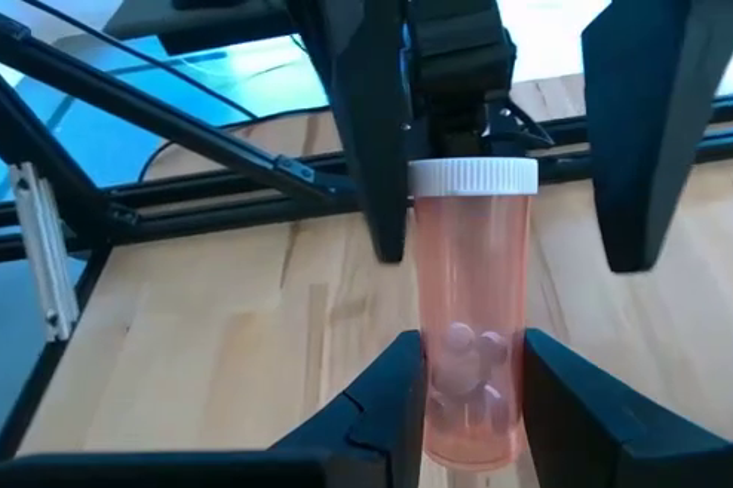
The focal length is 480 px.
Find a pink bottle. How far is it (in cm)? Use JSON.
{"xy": [474, 192], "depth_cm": 9.8}
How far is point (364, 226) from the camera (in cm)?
45.0
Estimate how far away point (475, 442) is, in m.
0.11
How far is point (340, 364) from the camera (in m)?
0.36
